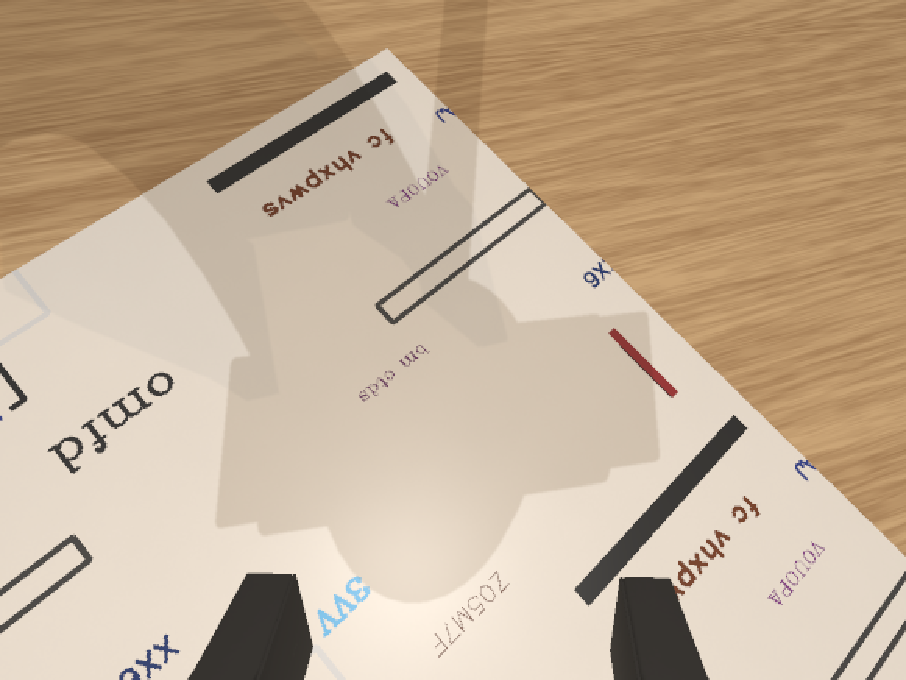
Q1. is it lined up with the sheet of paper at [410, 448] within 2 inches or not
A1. yes

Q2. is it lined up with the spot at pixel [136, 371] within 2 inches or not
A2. no

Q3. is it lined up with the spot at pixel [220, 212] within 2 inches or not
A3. no

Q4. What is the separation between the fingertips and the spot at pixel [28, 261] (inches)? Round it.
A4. 7 inches

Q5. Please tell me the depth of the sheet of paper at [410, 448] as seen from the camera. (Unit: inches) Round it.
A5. 8 inches

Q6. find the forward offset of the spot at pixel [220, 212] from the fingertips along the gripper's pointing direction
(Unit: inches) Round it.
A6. 5 inches

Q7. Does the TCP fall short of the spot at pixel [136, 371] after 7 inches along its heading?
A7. no

